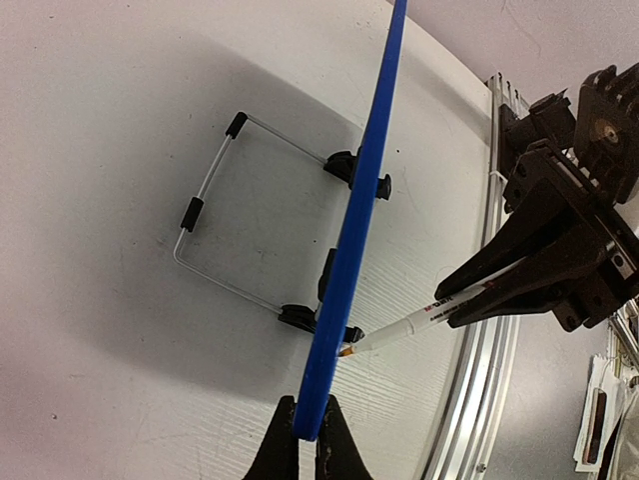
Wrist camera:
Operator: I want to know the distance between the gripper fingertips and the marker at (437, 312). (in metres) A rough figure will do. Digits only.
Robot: 0.08
